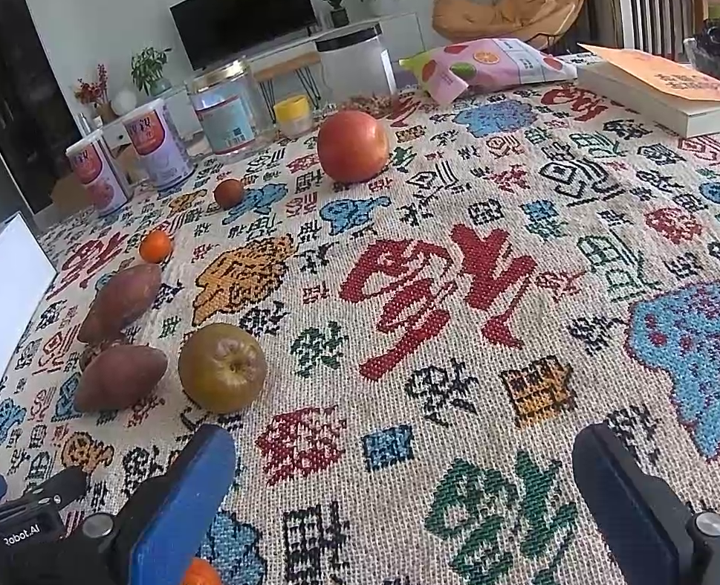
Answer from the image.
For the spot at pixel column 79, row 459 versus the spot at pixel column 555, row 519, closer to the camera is the spot at pixel column 555, row 519.
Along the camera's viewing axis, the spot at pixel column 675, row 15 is one hundred thirty-four centimetres out.
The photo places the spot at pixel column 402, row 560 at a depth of sixteen centimetres.
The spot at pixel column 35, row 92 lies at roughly two hundred forty-one centimetres from the camera.
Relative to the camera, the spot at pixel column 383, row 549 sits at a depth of sixteen centimetres.
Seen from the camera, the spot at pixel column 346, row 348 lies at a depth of twenty-six centimetres.
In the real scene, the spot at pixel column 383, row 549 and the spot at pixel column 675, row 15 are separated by two hundred nineteen centimetres, point to point.
